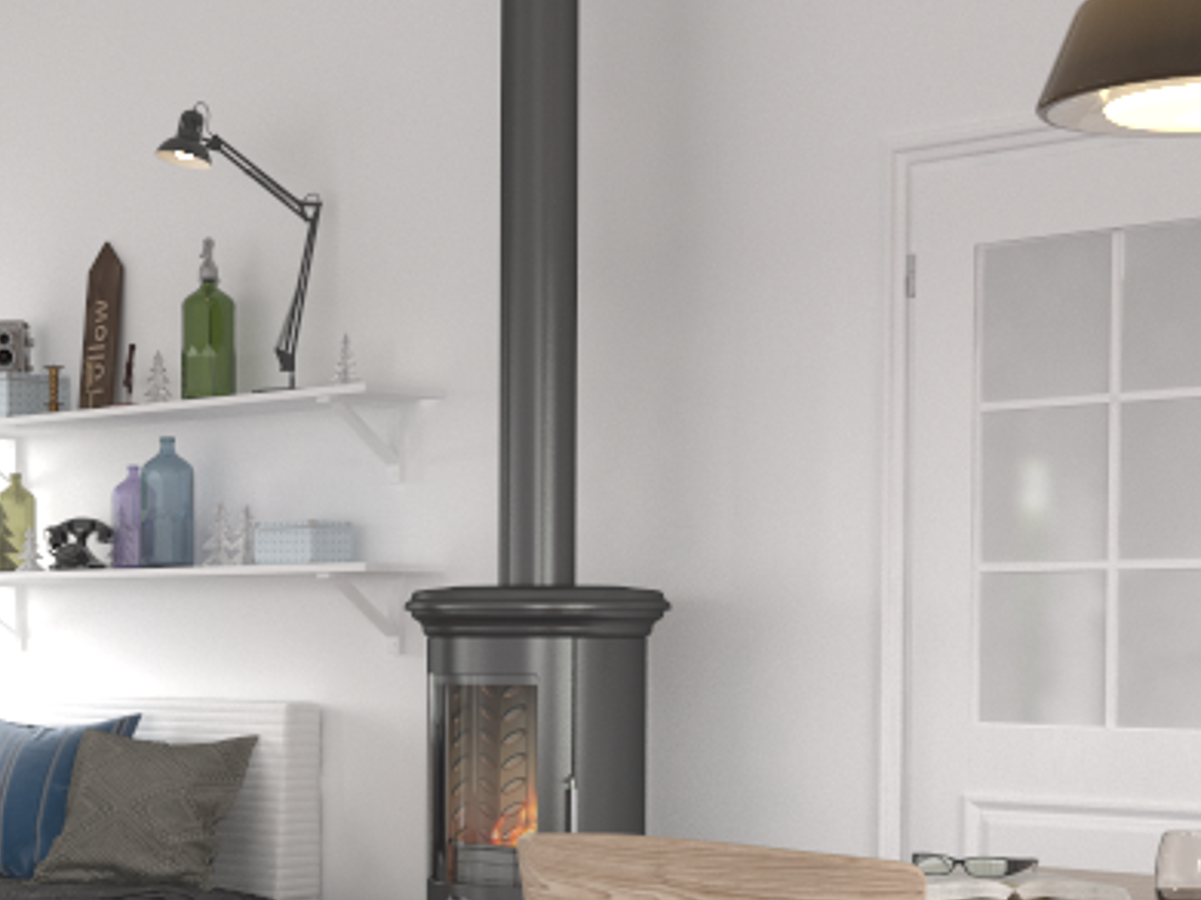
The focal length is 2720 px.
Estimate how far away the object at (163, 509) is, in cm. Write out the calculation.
Opposite edges: (167, 435), (167, 567)
Actual span ~ 33.4 cm
Span in the image = 567 - 435 = 132 px
Distance = focal length * actual span / span in the image = 2720 * 33.4 / 132 = 688.2 cm
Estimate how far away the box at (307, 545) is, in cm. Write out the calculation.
Opposite edges: (254, 544), (358, 542)
Actual span ~ 25.4 cm
Span in the image = sqrt((358 - 254)**2 + (544 - 542)**2) = 104 px
Distance = focal length * actual span / span in the image = 2720 * 25.4 / 104 = 664.3 cm
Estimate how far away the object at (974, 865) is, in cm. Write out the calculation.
Opposite edges: (912, 864), (1038, 866)
Actual span ~ 16.0 cm
Span in the image = sqrt((1038 - 912)**2 + (866 - 864)**2) = 126 px
Distance = focal length * actual span / span in the image = 2720 * 16.0 / 126 = 345.4 cm
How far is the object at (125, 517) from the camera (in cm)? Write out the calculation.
Opposite edges: (129, 466), (128, 568)
Actual span ~ 26.5 cm
Span in the image = sqrt((129 - 128)**2 + (568 - 466)**2) = 102 px
Distance = focal length * actual span / span in the image = 2720 * 26.5 / 102 = 706.7 cm
